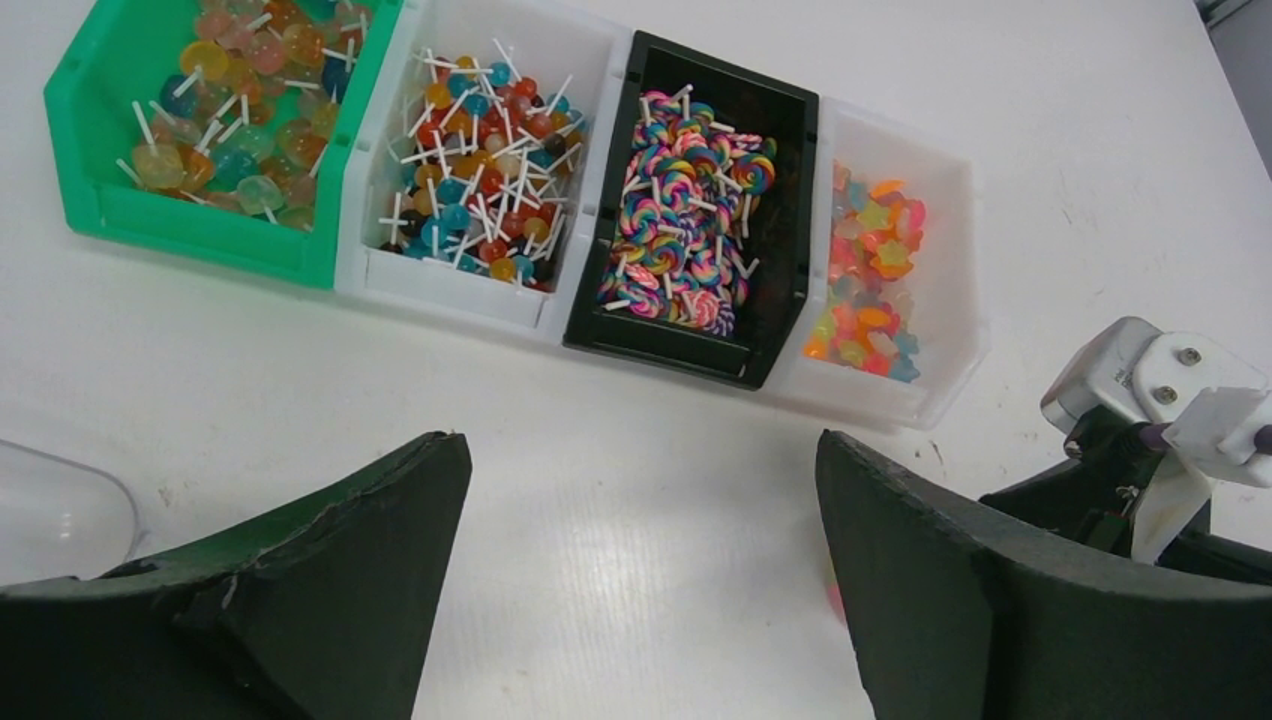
the white bin at 435,285 camera distance ... 34.2 cm
object length the black bin at 780,225 ... 18.6 cm
true width of the black bin at 780,225 ... 12.1 cm
the small multicoloured candies depth ... 38.4 cm
real distance the white bin at 435,285 to the green bin at 225,240 ... 10.5 cm
closer one (the black bin at 780,225, the green bin at 225,240) ... the green bin
